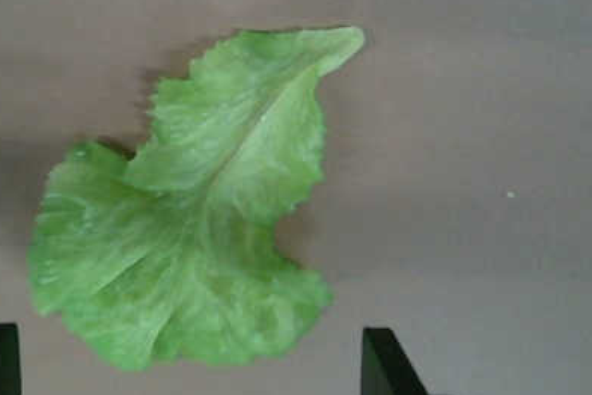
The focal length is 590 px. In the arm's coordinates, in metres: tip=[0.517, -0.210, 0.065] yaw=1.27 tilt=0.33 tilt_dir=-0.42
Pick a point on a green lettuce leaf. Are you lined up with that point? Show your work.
Green lettuce leaf: at (158, 264)
Where the gripper would land: (207, 239)
Offset right in the picture ≈ -0.019 m
Offset up in the picture ≈ -0.019 m
Picture right, in the arm's axes = (cos(yaw), sin(yaw)) = (cos(1.27), sin(1.27)) = (0.296, 0.955)
Picture up, in the arm's axes = (-sin(yaw), cos(yaw)) = (-0.955, 0.296)
Move = offset right × picture right + offset up × picture up = -0.019 × (0.296, 0.955) + (-0.019) × (-0.955, 0.296) = (0.013, -0.024) m
Goal = tip + move = (0.517, -0.210) + (0.013, -0.024) = (0.530, -0.234) m
Length of the move = √(0.013² + (-0.024)²) = 0.027 m
Lined up (within 0.02 m)? 0.027 ≥ 0.02, so no
